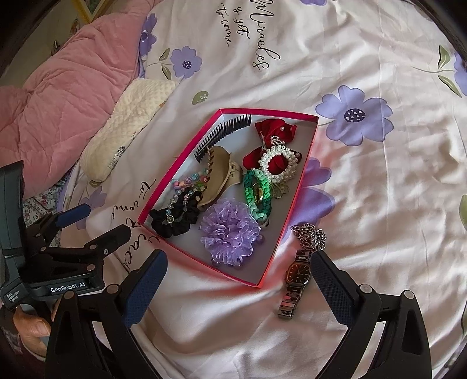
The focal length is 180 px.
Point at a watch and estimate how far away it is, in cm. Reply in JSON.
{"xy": [297, 277], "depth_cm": 18.2}
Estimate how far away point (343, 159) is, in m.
0.242
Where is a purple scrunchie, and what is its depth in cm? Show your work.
Pixel: (229, 228)
Endpoints: (205, 248), (253, 218)
Apparent size = sqrt((253 - 205)^2 + (248 - 218)^2) = 57 px
Actual size: about 6.7 cm
Distance from the camera = focal length * actual size / apparent size = 180 * 6.7 / 57 = 21.2 cm
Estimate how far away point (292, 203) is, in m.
0.204
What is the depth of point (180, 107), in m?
0.467
